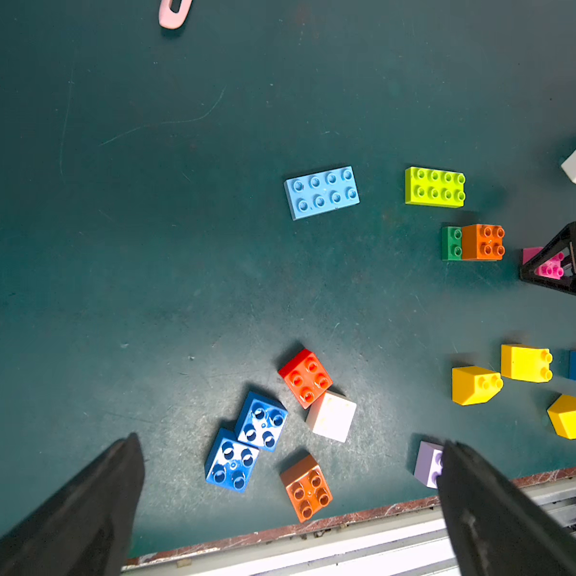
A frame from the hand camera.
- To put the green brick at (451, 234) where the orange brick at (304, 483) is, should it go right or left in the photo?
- Left.
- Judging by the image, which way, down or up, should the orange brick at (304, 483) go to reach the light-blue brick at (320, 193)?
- Up.
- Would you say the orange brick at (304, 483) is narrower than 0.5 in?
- No.
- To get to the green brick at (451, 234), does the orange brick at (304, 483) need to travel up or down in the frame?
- Up.
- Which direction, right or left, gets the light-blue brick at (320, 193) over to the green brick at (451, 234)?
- Right.
